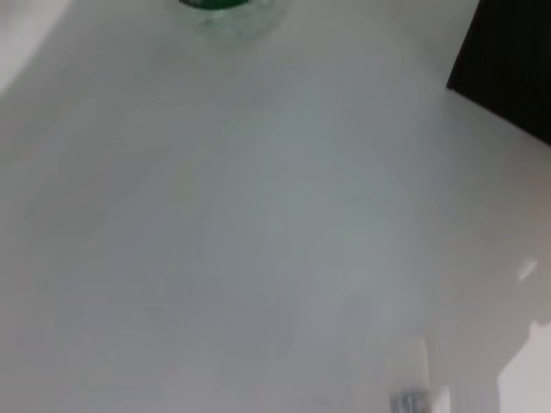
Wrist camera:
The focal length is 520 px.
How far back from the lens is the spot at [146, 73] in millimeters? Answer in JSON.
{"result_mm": 261}

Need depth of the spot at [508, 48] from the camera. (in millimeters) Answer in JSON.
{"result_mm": 195}

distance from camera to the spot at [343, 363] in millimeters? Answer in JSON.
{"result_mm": 216}

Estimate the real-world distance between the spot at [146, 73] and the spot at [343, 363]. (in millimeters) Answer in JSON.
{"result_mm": 167}

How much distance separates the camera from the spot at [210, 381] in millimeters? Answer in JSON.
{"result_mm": 220}

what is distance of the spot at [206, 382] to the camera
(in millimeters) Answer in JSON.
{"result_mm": 220}

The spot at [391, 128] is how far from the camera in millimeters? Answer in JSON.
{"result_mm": 240}

